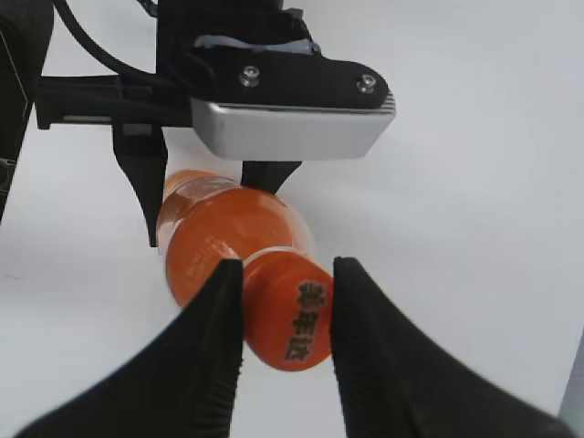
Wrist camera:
(1) How far are the fingers' ends from the orange cap at (294, 318) (cm)? Answer in JSON.
Solution: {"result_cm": 1.0}
